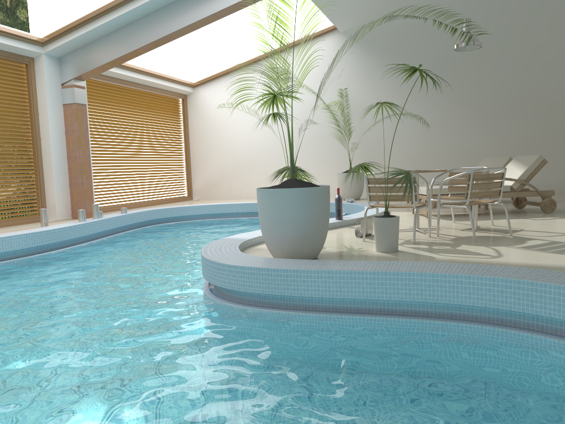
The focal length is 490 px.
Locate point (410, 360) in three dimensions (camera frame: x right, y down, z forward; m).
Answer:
(0.70, 0.81, 2.67)

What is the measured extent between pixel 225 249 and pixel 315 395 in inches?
96.1

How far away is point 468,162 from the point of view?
11583 mm

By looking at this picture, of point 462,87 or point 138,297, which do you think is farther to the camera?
point 462,87

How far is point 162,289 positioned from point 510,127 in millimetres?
9566

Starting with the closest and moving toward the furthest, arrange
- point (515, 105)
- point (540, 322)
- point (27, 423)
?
point (27, 423) < point (540, 322) < point (515, 105)

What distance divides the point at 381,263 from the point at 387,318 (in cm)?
43

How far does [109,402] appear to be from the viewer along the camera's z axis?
7.62 ft

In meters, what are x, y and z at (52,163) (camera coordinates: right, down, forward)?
(-4.25, -0.89, 9.04)

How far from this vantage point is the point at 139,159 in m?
12.2

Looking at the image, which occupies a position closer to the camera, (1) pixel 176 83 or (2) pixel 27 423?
(2) pixel 27 423

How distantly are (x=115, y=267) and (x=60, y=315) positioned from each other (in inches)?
75.3

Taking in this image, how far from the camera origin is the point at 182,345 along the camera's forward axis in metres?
3.04

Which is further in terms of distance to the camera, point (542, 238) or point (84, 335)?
point (542, 238)

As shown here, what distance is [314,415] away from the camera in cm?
212

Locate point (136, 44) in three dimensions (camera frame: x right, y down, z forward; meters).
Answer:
(-2.58, -2.94, 8.62)

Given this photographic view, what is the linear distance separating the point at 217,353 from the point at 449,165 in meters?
10.1

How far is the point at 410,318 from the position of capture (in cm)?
337

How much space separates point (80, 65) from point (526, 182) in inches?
310

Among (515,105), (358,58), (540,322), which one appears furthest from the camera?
(358,58)

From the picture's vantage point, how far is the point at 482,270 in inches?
128

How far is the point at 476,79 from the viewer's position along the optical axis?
447 inches

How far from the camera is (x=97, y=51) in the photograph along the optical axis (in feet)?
29.2
